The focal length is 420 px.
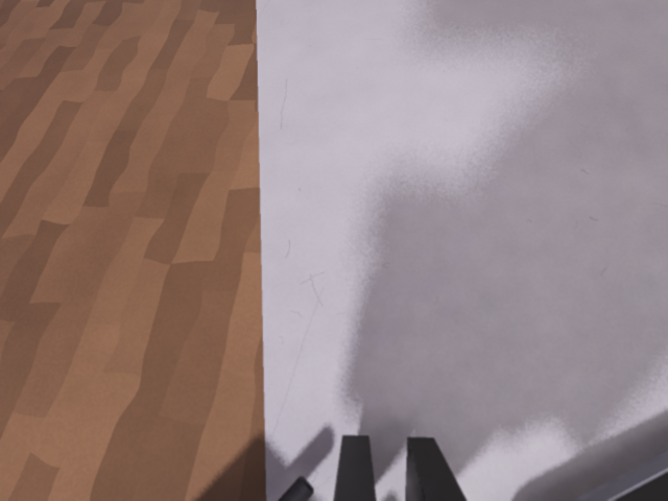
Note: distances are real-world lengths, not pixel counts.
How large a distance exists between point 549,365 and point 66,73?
0.21m

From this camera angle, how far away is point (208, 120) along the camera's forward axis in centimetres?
15.8

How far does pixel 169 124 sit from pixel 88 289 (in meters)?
0.07

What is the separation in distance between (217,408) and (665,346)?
107 millimetres

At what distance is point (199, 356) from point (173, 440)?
0.81 inches

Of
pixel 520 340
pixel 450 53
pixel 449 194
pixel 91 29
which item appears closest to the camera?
pixel 520 340

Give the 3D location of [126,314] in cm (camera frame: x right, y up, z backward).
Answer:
(-5.9, -1.8, -12.0)

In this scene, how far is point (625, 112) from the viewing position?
0.14m

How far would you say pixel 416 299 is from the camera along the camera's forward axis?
4.39 inches

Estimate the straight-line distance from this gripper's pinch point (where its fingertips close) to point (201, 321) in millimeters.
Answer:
61

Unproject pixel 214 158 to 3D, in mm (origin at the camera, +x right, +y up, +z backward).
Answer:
(-42, 32, -148)

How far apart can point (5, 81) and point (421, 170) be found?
0.19 metres

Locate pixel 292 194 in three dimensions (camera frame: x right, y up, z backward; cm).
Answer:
(-1.3, 1.8, -13.5)

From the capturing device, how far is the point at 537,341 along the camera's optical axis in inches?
4.02

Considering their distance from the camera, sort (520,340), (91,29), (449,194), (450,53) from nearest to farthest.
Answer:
(520,340) < (449,194) < (450,53) < (91,29)

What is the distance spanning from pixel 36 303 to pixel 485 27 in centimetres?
18.4

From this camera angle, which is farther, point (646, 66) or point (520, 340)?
point (646, 66)

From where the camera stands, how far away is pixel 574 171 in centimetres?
12.6

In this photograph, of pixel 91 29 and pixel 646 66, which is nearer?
pixel 646 66

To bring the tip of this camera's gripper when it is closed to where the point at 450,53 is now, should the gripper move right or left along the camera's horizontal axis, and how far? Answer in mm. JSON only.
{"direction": "right", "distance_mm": 33}

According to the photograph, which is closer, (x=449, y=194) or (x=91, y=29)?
(x=449, y=194)

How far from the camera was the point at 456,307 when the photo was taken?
10.9cm

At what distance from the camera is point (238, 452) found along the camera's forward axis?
0.10 meters

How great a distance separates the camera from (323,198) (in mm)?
132

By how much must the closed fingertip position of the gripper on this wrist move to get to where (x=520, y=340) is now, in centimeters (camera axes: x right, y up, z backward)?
(3.4, 2.3, -1.6)

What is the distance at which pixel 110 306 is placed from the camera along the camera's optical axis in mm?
122
